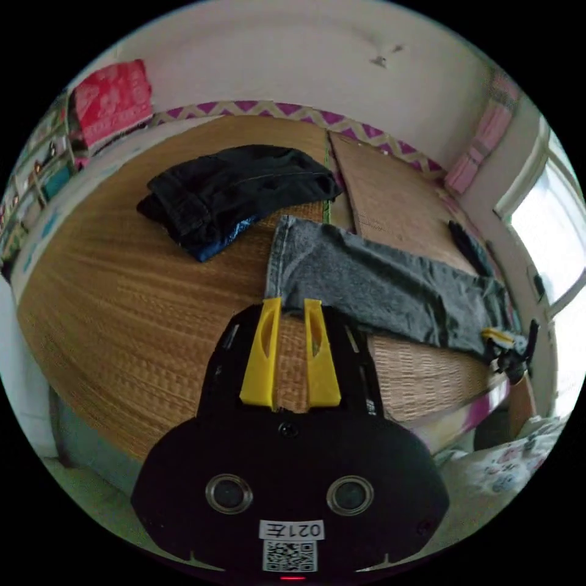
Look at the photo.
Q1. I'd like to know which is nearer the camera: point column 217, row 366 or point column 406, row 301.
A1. Point column 217, row 366.

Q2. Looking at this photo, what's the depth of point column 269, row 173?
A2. Around 25.5 cm.

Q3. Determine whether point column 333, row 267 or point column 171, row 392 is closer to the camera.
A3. Point column 171, row 392.

